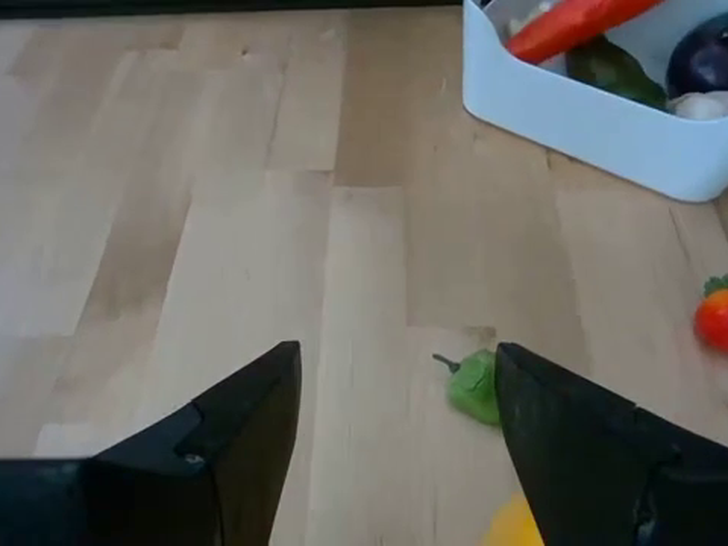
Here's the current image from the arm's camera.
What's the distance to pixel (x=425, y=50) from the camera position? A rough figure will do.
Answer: Approximately 16 inches
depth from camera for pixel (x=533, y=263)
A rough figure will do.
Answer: Approximately 11 inches
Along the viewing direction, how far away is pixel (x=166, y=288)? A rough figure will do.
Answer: Approximately 12 inches
